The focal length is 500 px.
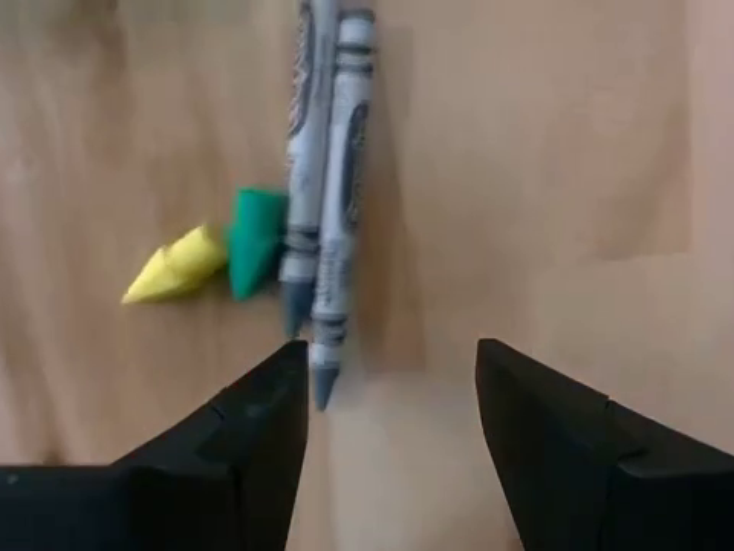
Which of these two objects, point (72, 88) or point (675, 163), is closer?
point (72, 88)

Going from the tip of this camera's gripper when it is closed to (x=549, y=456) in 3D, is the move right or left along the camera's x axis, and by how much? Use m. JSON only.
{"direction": "right", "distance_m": 0.021}

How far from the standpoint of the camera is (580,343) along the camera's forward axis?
137 mm

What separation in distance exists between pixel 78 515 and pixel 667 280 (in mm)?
147

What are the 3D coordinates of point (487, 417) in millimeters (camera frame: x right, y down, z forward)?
(24, 28, 99)

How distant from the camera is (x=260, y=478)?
6.6cm

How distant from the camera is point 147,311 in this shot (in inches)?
4.69

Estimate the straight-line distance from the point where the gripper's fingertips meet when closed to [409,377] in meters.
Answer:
0.023

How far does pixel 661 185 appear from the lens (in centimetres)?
13.4

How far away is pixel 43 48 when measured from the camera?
0.351 ft

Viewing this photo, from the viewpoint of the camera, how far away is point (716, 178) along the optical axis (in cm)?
13.6

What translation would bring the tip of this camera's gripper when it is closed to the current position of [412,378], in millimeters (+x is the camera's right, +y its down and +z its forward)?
(5, 7, 22)

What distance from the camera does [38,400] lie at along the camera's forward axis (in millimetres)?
119

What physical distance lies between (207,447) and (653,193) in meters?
0.128

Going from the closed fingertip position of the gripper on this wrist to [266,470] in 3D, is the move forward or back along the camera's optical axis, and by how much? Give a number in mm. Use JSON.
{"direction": "back", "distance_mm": 41}

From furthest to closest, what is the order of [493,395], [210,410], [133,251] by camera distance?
[133,251]
[493,395]
[210,410]

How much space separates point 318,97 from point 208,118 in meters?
0.027

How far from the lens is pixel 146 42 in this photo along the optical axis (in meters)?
0.110

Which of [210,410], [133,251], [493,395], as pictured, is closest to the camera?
[210,410]

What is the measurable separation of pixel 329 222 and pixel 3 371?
0.087 m

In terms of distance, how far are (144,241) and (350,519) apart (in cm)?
9.2

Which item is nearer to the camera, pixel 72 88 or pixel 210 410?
pixel 210 410

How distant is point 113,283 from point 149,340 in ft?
0.053

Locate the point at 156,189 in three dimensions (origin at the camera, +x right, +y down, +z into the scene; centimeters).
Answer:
(-5.0, -2.0, 11.5)

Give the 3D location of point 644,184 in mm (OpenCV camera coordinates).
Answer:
(74, -24, 133)

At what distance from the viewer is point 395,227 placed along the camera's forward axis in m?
0.125

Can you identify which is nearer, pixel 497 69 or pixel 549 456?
pixel 549 456
